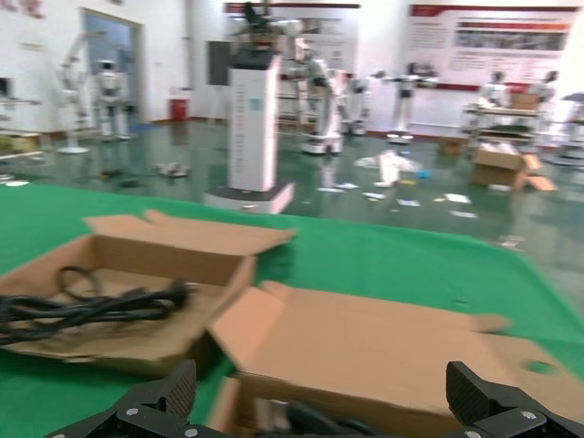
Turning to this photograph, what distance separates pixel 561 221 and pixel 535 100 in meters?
3.03

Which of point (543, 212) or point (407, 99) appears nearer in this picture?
point (543, 212)

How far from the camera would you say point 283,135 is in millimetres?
6099

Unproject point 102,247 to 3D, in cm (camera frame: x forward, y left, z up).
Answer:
(52.3, 28.1, -3.9)

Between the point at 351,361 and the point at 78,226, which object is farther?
the point at 78,226

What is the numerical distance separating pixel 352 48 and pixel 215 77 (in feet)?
8.33

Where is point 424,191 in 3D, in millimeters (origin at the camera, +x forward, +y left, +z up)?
(3953, -1448, 333)

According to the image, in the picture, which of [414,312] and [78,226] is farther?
[78,226]

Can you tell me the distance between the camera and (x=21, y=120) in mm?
4815

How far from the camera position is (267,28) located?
2339 mm

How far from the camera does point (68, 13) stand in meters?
5.21

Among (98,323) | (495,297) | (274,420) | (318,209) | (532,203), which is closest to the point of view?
(274,420)

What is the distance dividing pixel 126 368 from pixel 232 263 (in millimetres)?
196

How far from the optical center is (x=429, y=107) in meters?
6.03

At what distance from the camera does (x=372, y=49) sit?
594.1cm

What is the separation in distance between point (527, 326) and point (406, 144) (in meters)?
6.13

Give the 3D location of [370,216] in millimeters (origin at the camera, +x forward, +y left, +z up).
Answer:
(3079, -661, 38)

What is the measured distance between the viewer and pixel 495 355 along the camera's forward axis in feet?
1.15

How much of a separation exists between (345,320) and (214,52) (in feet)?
23.15

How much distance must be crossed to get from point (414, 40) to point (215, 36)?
11.384 feet

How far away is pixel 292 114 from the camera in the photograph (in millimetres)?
5998

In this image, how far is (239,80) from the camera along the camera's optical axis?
7.513ft

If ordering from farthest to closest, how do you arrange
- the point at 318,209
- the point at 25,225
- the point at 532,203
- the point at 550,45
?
1. the point at 550,45
2. the point at 532,203
3. the point at 318,209
4. the point at 25,225
